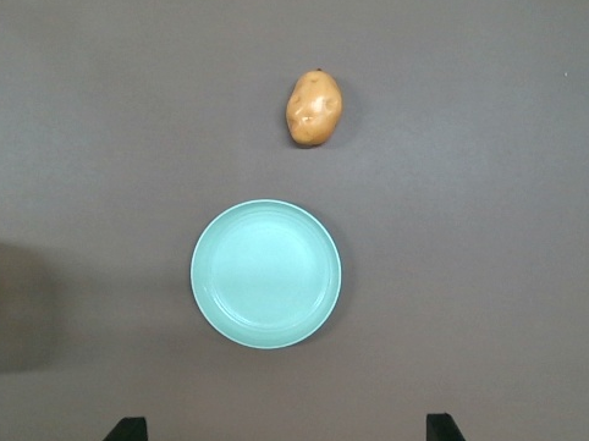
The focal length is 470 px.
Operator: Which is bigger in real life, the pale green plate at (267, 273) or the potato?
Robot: pale green plate
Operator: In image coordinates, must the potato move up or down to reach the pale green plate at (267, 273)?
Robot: down
